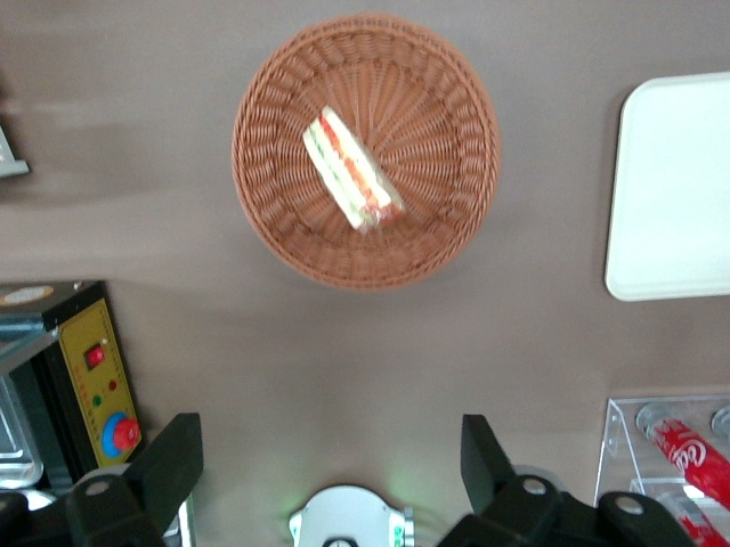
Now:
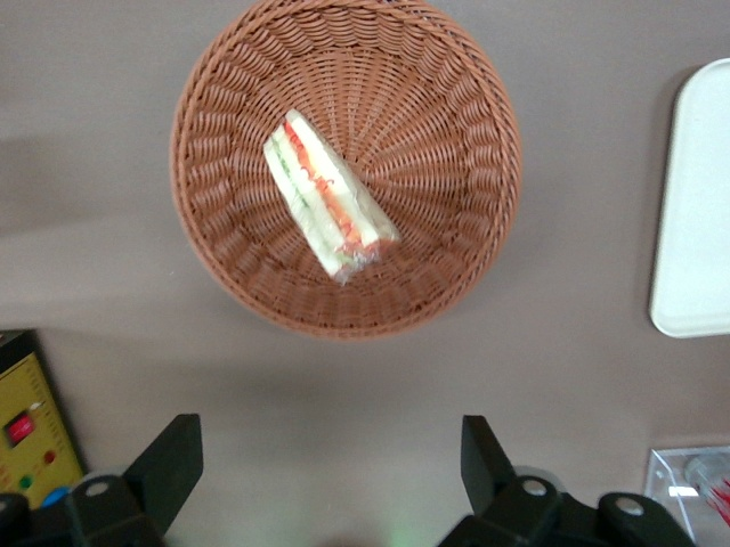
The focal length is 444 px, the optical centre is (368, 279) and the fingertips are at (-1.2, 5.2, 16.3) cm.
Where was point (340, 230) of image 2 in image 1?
[362, 195]
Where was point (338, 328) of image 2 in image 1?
[354, 280]
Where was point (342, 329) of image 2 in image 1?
[358, 281]
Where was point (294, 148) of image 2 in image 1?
[328, 135]
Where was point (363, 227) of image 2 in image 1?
[380, 193]
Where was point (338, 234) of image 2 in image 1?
[361, 197]
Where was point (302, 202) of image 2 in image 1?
[333, 175]
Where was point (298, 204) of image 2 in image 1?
[330, 177]
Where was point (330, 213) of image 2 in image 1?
[355, 183]
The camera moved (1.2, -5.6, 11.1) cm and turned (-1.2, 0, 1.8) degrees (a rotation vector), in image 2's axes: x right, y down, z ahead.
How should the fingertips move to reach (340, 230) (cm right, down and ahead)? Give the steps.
In image 1: (362, 195)
Lens distortion: small
Corrected for the turn = (362, 195) rotated by (1.2, 0, -1.8) degrees = (359, 186)
Parallax in y = 186 − 230 = -44 px
Pixels from centre = 186 − 279 = -93 px
Depth = (focal length × move down − pixels from centre × move ahead) / parallax = (444 × (-5.6) − (-93) × 11.1) / (-44) = (-2486.4 − (-1032.3)) / (-44) = -1454.1 / (-44) = 33.0 cm
Right of the camera = (x − centre x) × depth / focal length = (340 − 368) × 33.0 / 444 = -2.1 cm
Down from the camera = (y − centre y) × depth / focal length = (230 − 279) × 33.0 / 444 = -3.6 cm
Offset = (right, down, depth) − fingertips = (-2.1, -3.6, 33.0) − (-1.2, 5.2, 16.3) = (-0.9, -8.8, 16.7) cm
Would the fingertips close on that exact spot? no
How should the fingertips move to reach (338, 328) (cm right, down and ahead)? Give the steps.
In image 1: (354, 280)
Lens distortion: small
Corrected for the turn = (354, 280) rotated by (1.2, 0, -1.8) degrees = (354, 271)
Parallax in y = 271 − 328 = -57 px
Pixels from centre = 271 − 279 = -8 px
Depth = (focal length × move down − pixels from centre × move ahead) / parallax = (444 × (-5.6) − (-8) × 11.1) / (-57) = (-2486.4 − (-88.8)) / (-57) = -2397.6 / (-57) = 42.1 cm
Right of the camera = (x − centre x) × depth / focal length = (338 − 368) × 42.1 / 444 = -2.8 cm
Down from the camera = (y − centre y) × depth / focal length = (328 − 279) × 42.1 / 444 = 4.6 cm
Offset = (right, down, depth) − fingertips = (-2.8, 4.6, 42.1) − (-1.2, 5.2, 16.3) = (-1.6, -0.6, 25.8) cm
Would the fingertips close on that exact spot? no
